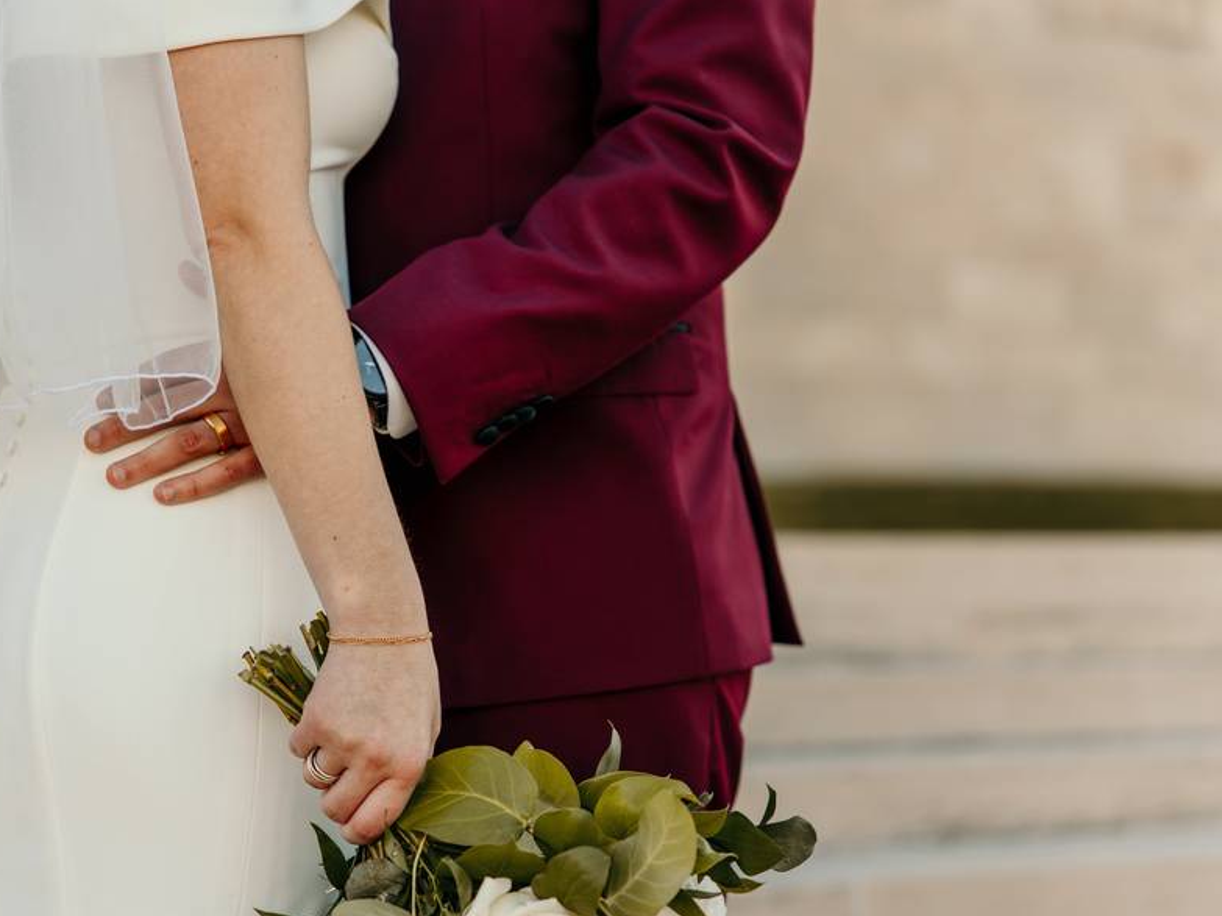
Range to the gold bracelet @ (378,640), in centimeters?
139.7 centimeters.
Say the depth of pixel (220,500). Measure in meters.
1.443 meters.
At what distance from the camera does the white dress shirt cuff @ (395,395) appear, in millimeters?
1466 millimeters.
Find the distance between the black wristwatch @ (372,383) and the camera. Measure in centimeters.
146.3 centimeters.
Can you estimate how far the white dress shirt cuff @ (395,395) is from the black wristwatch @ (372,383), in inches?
0.6 inches.
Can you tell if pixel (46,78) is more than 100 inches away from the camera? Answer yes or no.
No.
